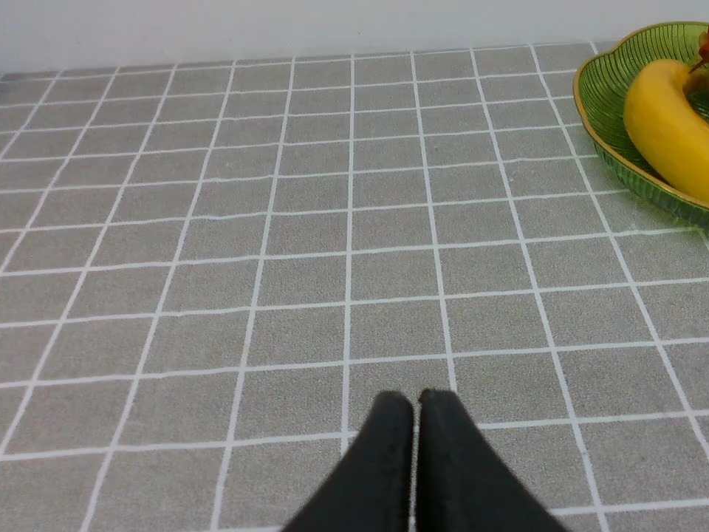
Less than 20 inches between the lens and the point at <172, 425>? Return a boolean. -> true
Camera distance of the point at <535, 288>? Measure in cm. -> 33 centimeters
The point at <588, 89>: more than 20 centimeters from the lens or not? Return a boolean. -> true
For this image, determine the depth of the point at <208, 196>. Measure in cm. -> 41 centimeters
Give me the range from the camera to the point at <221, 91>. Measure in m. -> 0.52 meters
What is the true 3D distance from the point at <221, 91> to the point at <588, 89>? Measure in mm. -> 267 millimeters
